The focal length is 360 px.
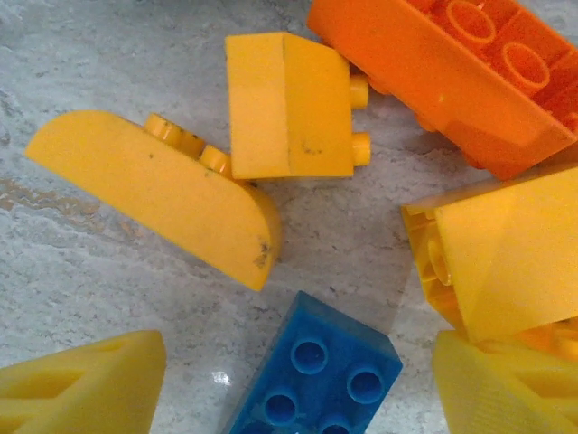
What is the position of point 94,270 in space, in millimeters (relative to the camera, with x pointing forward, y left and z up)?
(115, 65, -17)

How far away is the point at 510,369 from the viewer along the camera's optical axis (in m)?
0.068

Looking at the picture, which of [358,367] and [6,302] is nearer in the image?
[358,367]

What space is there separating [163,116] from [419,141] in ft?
0.259

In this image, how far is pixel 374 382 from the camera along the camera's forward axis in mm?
92

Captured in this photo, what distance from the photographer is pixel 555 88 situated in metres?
0.082

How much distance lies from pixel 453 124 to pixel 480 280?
3.8 cm

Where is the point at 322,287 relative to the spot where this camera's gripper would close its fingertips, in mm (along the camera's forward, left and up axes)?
(18, -8, 13)

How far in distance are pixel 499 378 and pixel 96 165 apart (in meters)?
0.094

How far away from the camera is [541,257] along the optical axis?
7.6 centimetres

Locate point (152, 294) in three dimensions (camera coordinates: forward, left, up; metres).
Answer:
(0.114, 0.046, -0.025)

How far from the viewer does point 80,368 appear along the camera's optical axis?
0.070 meters

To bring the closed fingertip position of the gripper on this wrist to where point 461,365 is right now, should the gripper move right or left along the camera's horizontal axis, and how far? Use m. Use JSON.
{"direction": "right", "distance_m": 0.036}

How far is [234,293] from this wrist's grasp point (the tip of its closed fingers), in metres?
0.030

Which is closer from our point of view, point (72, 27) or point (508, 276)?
point (508, 276)

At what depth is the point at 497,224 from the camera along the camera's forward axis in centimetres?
7.6

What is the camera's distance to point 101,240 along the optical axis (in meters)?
0.114

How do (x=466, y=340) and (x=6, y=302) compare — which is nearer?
(x=466, y=340)

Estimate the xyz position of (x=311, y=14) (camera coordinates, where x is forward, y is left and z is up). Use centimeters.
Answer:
(8.6, -0.4, 4.9)

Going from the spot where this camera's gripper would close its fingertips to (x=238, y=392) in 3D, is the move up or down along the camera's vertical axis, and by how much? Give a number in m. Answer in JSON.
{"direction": "down", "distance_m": 0.022}

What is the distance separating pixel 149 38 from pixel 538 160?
113 millimetres

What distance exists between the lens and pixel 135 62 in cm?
11.0

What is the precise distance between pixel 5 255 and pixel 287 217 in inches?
3.73

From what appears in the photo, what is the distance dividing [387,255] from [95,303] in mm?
96

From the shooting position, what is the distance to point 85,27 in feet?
0.360
